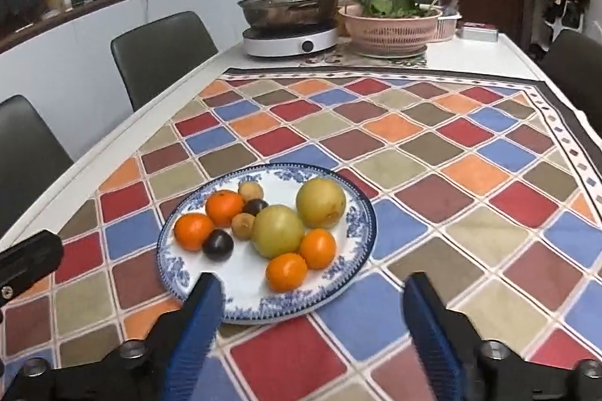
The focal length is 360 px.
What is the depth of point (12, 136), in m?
0.660
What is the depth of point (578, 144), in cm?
44.2
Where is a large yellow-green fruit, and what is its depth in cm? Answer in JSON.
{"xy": [322, 197], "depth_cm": 33.1}
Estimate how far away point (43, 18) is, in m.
1.035
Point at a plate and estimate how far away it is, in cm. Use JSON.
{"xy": [253, 303], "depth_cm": 27.7}
